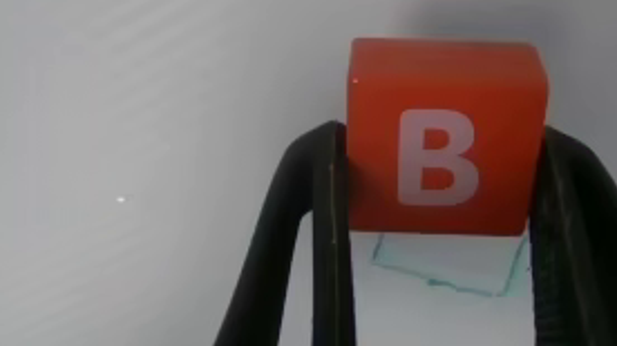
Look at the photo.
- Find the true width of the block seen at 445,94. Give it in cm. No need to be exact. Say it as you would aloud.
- three centimetres
